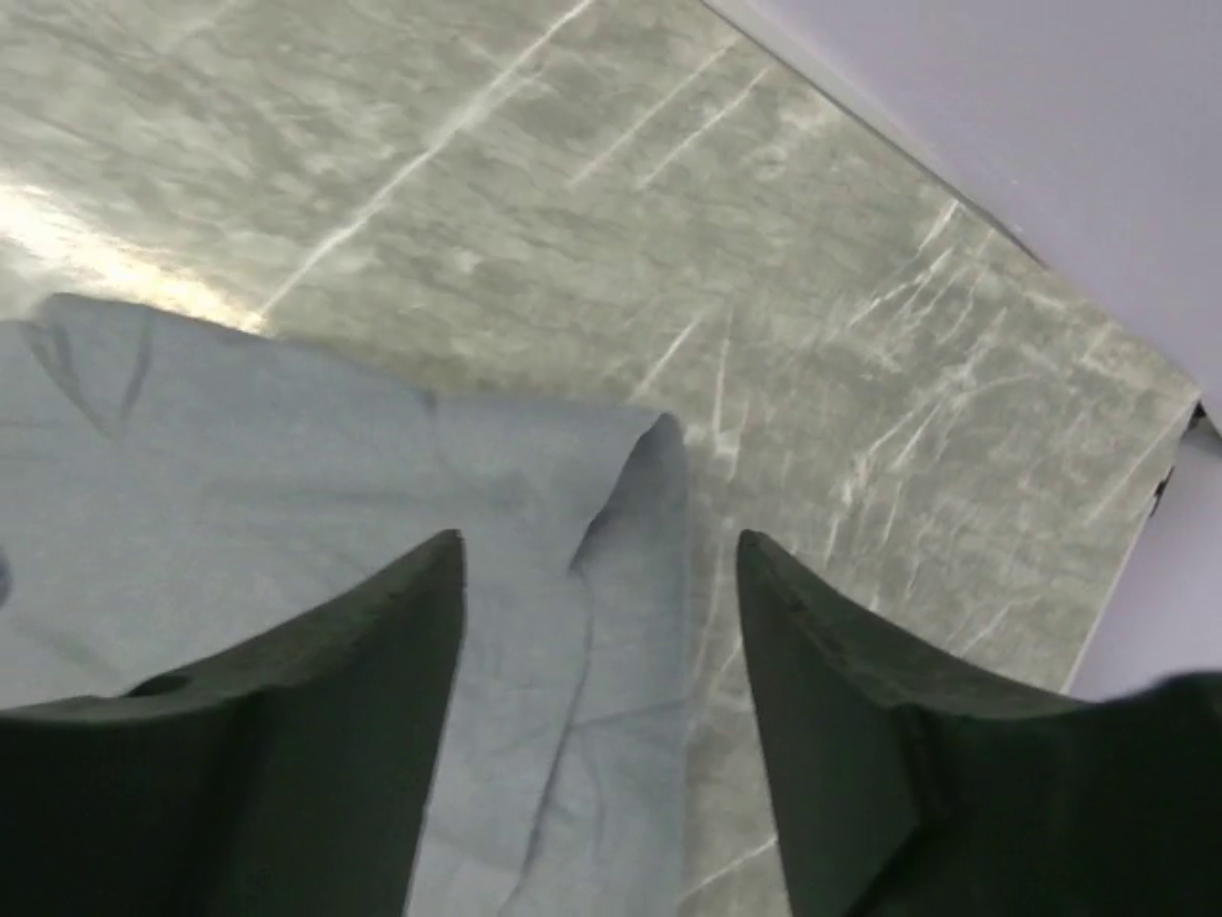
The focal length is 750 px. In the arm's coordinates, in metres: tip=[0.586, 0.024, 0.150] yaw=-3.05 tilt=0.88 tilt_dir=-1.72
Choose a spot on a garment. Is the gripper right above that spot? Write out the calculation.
Garment: at (205, 478)
Going straight down, the gripper lands at: (518, 495)
Gap right in the picture ≈ -0.105 m
Gap up in the picture ≈ 0.008 m
Picture right, in the arm's axes = (cos(yaw), sin(yaw)) = (cos(-3.05), sin(-3.05)) = (-0.996, -0.091)
Picture up, in the arm's axes = (-sin(yaw), cos(yaw)) = (0.091, -0.996)
Move = gap right * picture right + gap up * picture up = -0.105 * (-0.996, -0.091) + 0.008 * (0.091, -0.996) = (0.105, 0.002) m
Goal = tip + move = (0.586, 0.024) + (0.105, 0.002) = (0.691, 0.026) m
Length of the move = sqrt(0.105^2 + 0.002^2) = 0.105 m
Lined up (within 0.02 m)? 0.105 >= 0.02, so no
